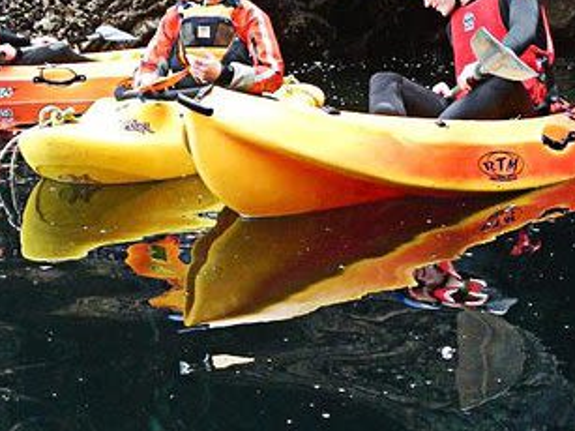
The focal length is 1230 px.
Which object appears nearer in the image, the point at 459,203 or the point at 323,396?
the point at 323,396

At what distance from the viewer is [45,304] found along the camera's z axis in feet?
15.4

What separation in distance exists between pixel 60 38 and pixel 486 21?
21.0ft

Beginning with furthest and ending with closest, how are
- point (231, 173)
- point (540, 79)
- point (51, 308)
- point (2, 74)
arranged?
1. point (2, 74)
2. point (540, 79)
3. point (231, 173)
4. point (51, 308)

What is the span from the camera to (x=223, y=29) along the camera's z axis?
23.0 feet

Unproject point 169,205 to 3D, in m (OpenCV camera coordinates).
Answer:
(-0.63, -0.05, 6.65)

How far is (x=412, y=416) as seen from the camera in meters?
3.65

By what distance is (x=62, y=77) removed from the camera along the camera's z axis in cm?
965

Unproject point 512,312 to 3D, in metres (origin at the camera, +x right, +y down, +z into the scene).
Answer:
(0.84, 0.36, 4.58)

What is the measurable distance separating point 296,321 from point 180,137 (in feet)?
8.88

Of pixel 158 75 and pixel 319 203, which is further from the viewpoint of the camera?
pixel 158 75

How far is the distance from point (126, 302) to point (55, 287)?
36 centimetres

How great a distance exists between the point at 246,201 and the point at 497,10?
1.86m

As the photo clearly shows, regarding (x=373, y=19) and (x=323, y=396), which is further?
(x=373, y=19)

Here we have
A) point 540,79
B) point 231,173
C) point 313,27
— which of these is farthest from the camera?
point 313,27

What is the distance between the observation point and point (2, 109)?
9427 mm

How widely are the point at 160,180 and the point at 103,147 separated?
519mm

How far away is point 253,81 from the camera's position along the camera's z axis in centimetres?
673

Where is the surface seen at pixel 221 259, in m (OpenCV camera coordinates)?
(-0.29, 0.19, 5.42)

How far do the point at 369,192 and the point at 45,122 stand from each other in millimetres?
1975

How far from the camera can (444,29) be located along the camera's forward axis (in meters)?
15.4

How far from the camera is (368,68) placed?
13.5m

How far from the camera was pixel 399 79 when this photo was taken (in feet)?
22.8
